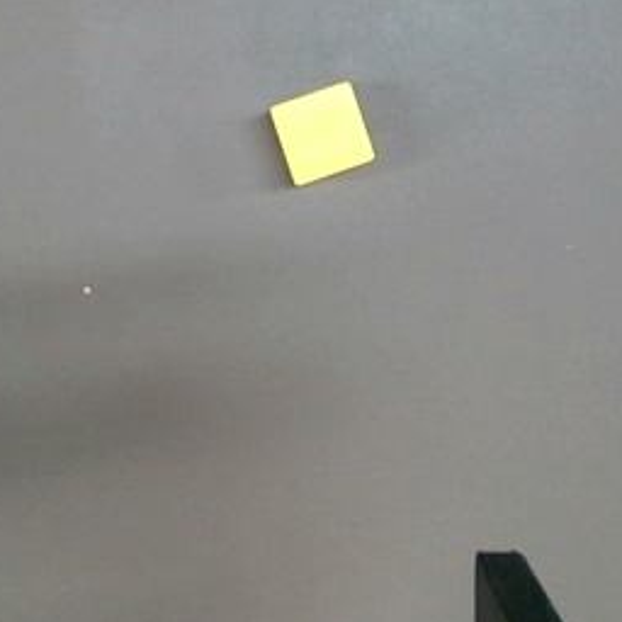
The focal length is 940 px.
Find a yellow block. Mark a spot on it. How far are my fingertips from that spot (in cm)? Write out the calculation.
Where the fingertips would meet: pixel (199, 572), depth ≈ 16.4 cm
Yellow block: pixel (321, 129), depth ≈ 54.9 cm
Forward = object depth − fingertip depth = 54.9 − 16.4 = 38.5 cm
Right of the fingertips ≈ 4.6 cm
Down from the fingertips ≈ -11.8 cm
Distance = √(forward² + right² + down²) = √(38.5² + 4.6² + (-11.8)²) = 40.5 cm
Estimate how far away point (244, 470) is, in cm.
62.3
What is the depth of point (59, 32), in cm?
59.1
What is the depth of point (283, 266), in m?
0.61
